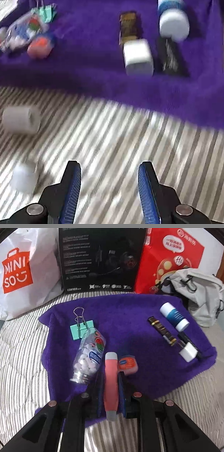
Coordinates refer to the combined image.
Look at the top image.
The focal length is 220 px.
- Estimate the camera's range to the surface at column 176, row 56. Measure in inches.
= 9.0
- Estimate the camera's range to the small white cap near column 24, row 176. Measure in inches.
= 6.7
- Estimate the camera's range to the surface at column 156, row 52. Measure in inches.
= 9.8
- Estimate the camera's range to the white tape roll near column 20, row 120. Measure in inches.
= 7.9
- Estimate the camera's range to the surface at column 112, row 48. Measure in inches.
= 10.6
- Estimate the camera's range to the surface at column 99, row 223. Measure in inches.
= 6.2
